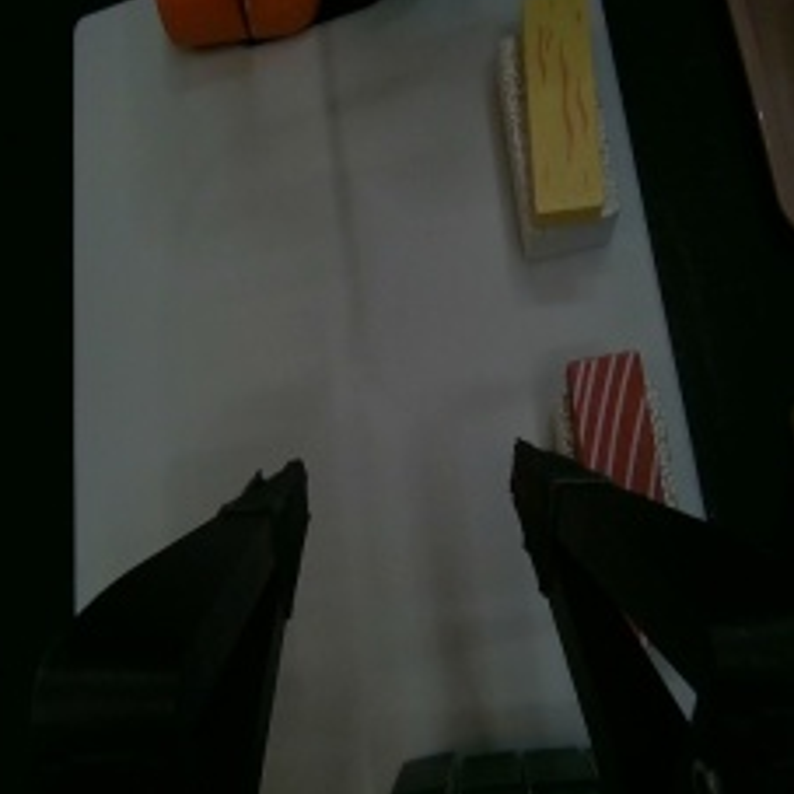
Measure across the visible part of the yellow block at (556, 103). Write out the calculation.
Actual size ≈ 2.7 cm
Opposite edges: (531, 106), (597, 100)
Size in the image = √((597 − 531)² + (106 − 100)²) = 66 px
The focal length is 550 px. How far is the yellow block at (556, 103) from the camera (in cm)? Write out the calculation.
Distance from the camera = focal length × actual size / size in the image = 550 × 2.7 / 66 = 22.5 cm
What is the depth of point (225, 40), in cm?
30.6
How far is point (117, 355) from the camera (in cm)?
28.3
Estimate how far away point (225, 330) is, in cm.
27.4
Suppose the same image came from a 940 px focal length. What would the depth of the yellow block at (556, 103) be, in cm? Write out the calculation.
Distance from the camera = focal length × actual size / size in the image = 940 × 2.7 / 66 = 38.5 cm
